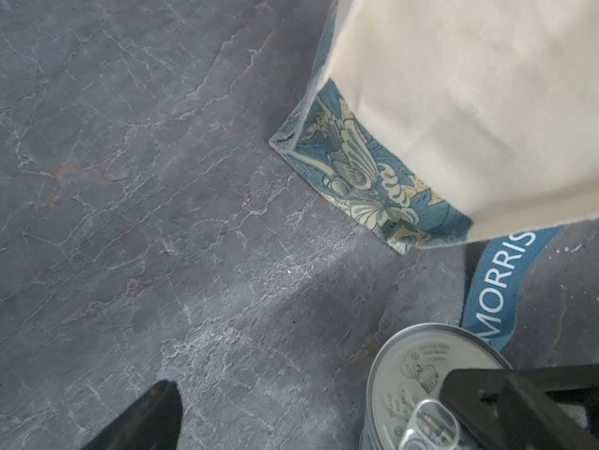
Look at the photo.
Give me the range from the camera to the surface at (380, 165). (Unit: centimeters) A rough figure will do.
Roughly 18 cm.
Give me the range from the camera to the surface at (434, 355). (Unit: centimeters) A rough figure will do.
Roughly 17 cm.
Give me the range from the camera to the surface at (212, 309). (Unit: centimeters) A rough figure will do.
Roughly 24 cm.
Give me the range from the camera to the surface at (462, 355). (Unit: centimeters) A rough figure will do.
Roughly 17 cm.
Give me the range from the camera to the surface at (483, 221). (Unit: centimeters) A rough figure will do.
Roughly 17 cm.
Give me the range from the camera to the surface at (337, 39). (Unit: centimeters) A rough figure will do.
Roughly 14 cm.
